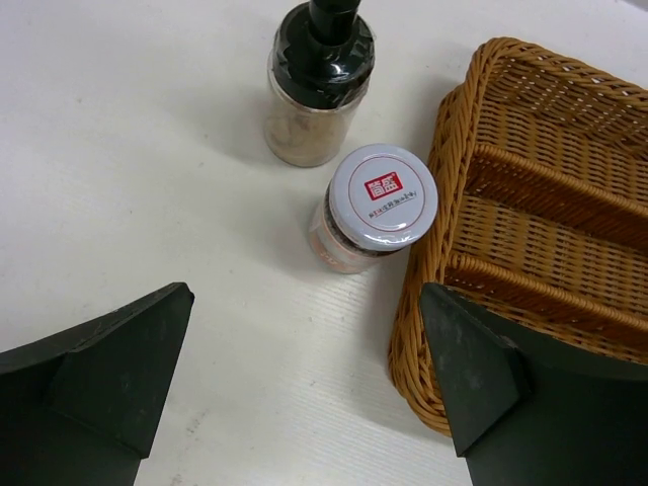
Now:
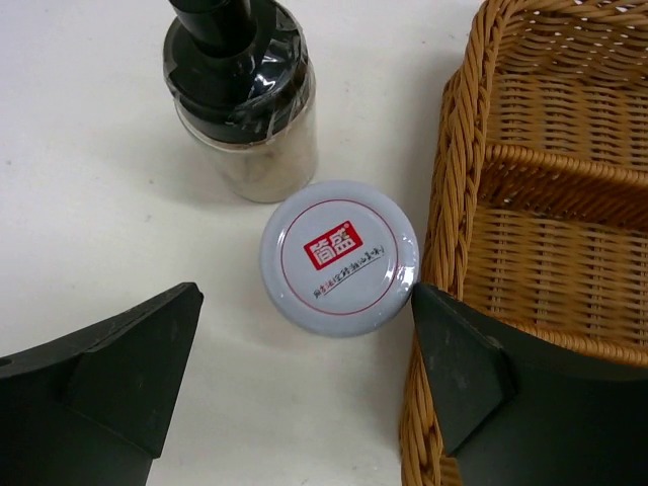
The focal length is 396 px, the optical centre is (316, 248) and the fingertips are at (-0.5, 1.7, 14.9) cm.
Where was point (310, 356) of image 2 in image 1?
[323, 291]
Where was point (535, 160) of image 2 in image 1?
[505, 158]
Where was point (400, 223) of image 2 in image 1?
[428, 179]
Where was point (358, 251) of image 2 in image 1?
[400, 192]
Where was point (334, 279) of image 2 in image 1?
[383, 208]
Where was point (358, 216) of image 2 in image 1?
[400, 169]
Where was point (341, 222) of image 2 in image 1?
[390, 171]
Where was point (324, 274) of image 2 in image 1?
[376, 204]
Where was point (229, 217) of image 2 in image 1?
[267, 173]
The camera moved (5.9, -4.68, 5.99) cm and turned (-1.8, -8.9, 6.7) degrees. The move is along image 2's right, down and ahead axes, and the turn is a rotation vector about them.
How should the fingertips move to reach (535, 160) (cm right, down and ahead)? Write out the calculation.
Match in image 1: (505, 158)
Lens distortion: small
Without the rotation = (505, 158) rotated by (1.8, 8.9, -6.7) degrees = (575, 108)
Parallax in y = 108 − 160 = -52 px
Pixels from centre = 108 − 248 = -140 px
Depth = (focal length × move down − pixels from centre × move ahead) / parallax = (396 × (-4.68) − (-140) × 5.99) / (-52) = (-1853.28 − (-838.6)) / (-52) = -1014.68 / (-52) = 19.5 cm
Right of the camera = (x − centre x) × depth / focal length = (535 − 316) × 19.5 / 396 = 10.8 cm
Down from the camera = (y − centre y) × depth / focal length = (160 − 248) × 19.5 / 396 = -4.3 cm
Offset = (right, down, depth) − fingertips = (10.8, -4.3, 19.5) − (-0.5, 1.7, 14.9) = (11.3, -6.0, 4.6) cm
Between the fingers? no
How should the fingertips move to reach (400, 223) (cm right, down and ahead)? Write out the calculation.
Match in image 1: (428, 179)
Lens distortion: small
Without the rotation = (428, 179) rotated by (1.8, 8.9, -6.7) degrees = (489, 145)
Parallax in x = 489 − 400 = 89 px
Pixels from centre = 489 − 316 = 173 px
Depth = (focal length × move right − pixels from centre × move ahead) / parallax = (396 × 5.9 − 173 × 5.99) / 89 = (2336.4 − 1036.27) / 89 = 1300.13 / 89 = 14.6 cm
Right of the camera = (x − centre x) × depth / focal length = (400 − 316) × 14.6 / 396 = 3.1 cm
Down from the camera = (y − centre y) × depth / focal length = (223 − 248) × 14.6 / 396 = -0.9 cm
Offset = (right, down, depth) − fingertips = (3.1, -0.9, 14.6) − (-0.5, 1.7, 14.9) = (3.6, -2.6, -0.3) cm
Between the fingers? no
